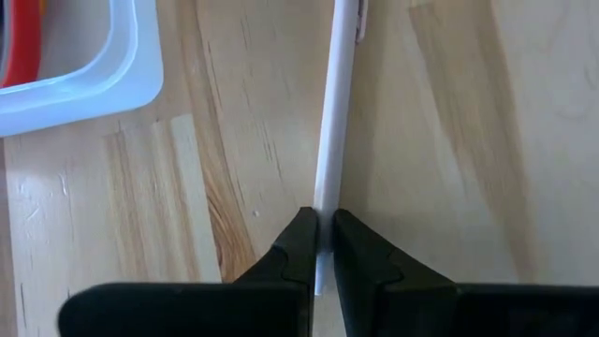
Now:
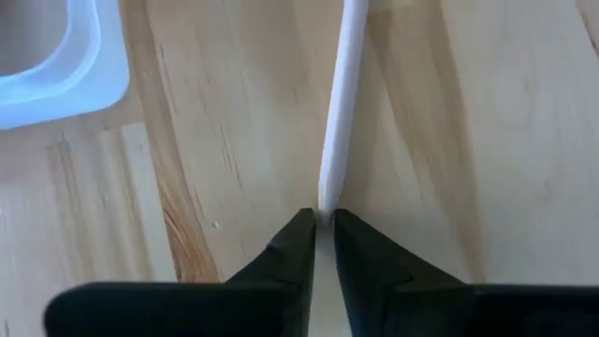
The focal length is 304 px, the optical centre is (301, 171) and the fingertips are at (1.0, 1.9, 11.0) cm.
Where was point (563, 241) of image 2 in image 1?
out of view
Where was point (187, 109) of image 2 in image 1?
[232, 102]
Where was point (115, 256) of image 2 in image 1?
[163, 240]
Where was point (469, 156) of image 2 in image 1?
[520, 153]
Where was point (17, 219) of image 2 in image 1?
[79, 201]
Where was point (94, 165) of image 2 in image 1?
[145, 154]
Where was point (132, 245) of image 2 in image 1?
[178, 230]
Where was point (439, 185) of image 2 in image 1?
[486, 183]
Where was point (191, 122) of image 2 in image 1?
[235, 114]
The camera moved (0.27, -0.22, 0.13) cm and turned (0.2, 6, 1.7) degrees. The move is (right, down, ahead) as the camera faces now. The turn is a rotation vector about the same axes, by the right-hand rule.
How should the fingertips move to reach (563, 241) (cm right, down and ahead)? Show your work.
In image 1: out of view, so can't triangulate
Estimated depth ~ 10.2 cm
Right of the camera = (x - centre x) * depth / focal length = (563 - 301) * 10.2 / 304 = 8.8 cm
Down from the camera = (y - centre y) * depth / focal length = (241 - 171) * 10.2 / 304 = 2.3 cm
From the fingertips = (right, down, depth) - fingertips = (8.8, 2.3, 10.2) - (1.0, 1.9, 11.0) = (7.8, 0.4, -0.8) cm
Between the fingers? no
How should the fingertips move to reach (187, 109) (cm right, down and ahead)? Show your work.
In image 1: (232, 102)
Lens distortion: small
With the camera's turn undone = (232, 102) rotated by (-0.2, -6, -1.7) degrees = (196, 104)
Shift in x = 196 - 187 = 9 px, too small to triangulate
Estimated depth ~ 10.9 cm
Right of the camera = (x - centre x) * depth / focal length = (187 - 301) * 10.9 / 304 = -4.1 cm
Down from the camera = (y - centre y) * depth / focal length = (109 - 171) * 10.9 / 304 = -2.2 cm
From the fingertips = (right, down, depth) - fingertips = (-4.1, -2.2, 10.9) - (1.0, 1.9, 11.0) = (-5.1, -4.1, -0.1) cm
Between the fingers? no
